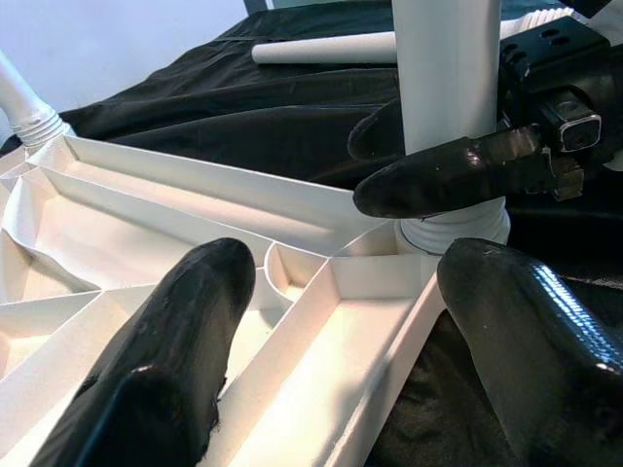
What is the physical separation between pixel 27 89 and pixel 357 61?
0.328m

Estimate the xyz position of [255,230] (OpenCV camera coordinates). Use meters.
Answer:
(-0.038, -0.003, 0.252)

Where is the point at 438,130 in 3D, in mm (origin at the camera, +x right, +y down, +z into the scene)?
(49, -41, 155)

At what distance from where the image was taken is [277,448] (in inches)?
6.01

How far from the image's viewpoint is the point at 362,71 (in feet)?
1.414

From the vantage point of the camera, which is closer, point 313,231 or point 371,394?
point 371,394

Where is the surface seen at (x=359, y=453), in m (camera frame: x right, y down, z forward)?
(0.016, 0.076, 0.138)

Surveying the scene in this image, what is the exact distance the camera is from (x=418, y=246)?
0.188 metres

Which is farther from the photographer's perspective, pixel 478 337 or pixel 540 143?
pixel 540 143

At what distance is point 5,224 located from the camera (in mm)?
306

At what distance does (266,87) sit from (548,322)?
48.2 centimetres

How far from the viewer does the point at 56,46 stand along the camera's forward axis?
21.65 inches

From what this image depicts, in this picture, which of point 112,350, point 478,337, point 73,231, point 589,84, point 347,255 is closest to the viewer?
point 112,350

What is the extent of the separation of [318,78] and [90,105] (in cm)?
35.0

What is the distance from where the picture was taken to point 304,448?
149 mm

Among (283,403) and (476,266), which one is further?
(283,403)

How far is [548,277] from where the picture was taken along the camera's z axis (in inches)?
2.75

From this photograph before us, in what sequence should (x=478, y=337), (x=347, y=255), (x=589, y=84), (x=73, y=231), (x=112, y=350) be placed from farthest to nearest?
1. (x=73, y=231)
2. (x=347, y=255)
3. (x=589, y=84)
4. (x=478, y=337)
5. (x=112, y=350)

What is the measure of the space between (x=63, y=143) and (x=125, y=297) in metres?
0.276

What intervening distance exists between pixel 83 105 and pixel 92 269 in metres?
0.424

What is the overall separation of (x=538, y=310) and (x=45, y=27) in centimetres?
68.9

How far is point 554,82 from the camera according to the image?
136 millimetres

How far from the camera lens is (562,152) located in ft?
0.450
